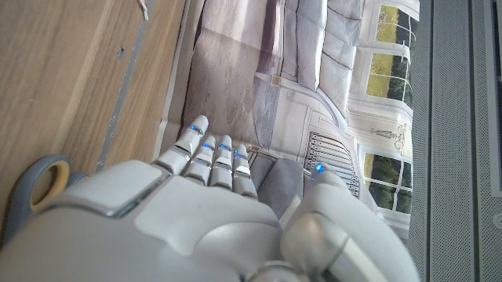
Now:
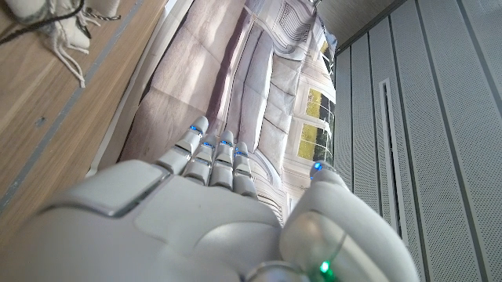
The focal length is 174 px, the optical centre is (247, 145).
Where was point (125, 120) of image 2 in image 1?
[183, 68]
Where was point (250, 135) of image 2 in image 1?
[310, 71]
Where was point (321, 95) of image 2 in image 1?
[399, 12]
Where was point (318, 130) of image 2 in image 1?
[394, 58]
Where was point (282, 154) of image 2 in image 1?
[346, 94]
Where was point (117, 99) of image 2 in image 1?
[173, 46]
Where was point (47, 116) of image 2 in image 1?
[125, 47]
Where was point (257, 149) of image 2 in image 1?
[319, 87]
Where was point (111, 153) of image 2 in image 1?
[176, 104]
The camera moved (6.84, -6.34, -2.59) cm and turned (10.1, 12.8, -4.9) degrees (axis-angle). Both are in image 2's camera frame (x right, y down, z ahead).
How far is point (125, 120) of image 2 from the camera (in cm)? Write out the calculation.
Same point in image 1: (183, 68)
Lens distortion: small, but non-square pixels can throw off triangulation
Depth by eye ≈ 45.6 cm
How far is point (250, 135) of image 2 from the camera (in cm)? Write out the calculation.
Same point in image 1: (310, 71)
Lens distortion: small, but non-square pixels can throw off triangulation
Depth by eye ≈ 60.7 cm
